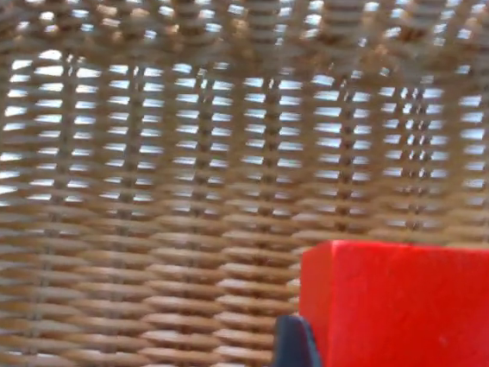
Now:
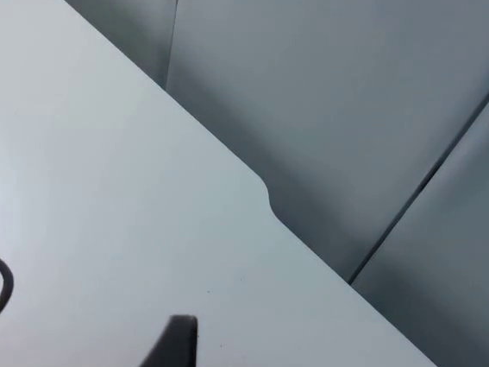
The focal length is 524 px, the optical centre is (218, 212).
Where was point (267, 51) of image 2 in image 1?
out of view
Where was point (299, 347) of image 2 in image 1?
out of view
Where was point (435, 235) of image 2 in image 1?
out of view
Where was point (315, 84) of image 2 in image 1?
out of view
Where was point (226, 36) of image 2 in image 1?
out of view
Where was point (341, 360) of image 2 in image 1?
out of view
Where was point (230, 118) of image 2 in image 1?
out of view
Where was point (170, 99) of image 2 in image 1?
out of view
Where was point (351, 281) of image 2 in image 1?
out of view
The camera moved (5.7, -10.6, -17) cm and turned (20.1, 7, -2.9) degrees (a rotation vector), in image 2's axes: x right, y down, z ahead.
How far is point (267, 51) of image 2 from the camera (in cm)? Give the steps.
Same point in image 1: out of view, so can't triangulate
Depth by eye ≈ 59.8 cm
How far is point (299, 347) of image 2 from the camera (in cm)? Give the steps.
Same point in image 1: out of view, so can't triangulate
Depth by eye ≈ 50.6 cm
